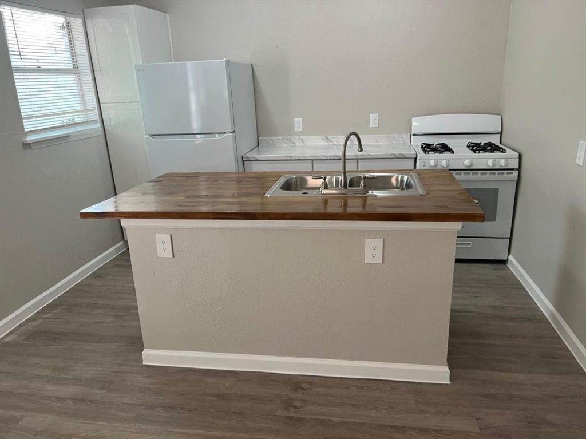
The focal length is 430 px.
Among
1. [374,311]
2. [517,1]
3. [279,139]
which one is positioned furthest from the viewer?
[279,139]

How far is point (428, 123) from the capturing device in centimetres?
370

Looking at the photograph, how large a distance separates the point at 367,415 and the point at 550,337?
4.00ft

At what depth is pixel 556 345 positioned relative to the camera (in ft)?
7.52

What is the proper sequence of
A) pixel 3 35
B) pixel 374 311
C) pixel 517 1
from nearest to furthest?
pixel 374 311
pixel 3 35
pixel 517 1

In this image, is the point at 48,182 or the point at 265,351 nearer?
the point at 265,351

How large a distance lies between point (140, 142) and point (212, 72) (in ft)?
3.03

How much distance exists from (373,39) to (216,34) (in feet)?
4.50

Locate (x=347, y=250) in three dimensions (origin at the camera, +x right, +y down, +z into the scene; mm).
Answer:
(240, 137, 1926)

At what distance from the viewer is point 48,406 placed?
200 cm

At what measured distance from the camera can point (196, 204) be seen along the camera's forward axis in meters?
2.00

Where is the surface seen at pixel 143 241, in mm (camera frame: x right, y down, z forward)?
(-718, 105, 2086)

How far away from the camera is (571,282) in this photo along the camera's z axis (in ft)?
7.56

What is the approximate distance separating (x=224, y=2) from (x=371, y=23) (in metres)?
1.27

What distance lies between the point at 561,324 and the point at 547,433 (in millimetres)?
846

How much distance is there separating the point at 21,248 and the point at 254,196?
5.72 feet

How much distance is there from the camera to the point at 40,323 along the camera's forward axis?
108 inches

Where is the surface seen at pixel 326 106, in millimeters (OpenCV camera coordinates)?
(298, -1002, 3854)

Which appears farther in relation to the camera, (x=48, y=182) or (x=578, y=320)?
(x=48, y=182)

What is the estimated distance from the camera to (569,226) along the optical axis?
2.35 meters

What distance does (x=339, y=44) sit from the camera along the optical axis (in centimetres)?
369

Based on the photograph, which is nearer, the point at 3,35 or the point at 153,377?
the point at 153,377

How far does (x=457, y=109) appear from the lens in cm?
369
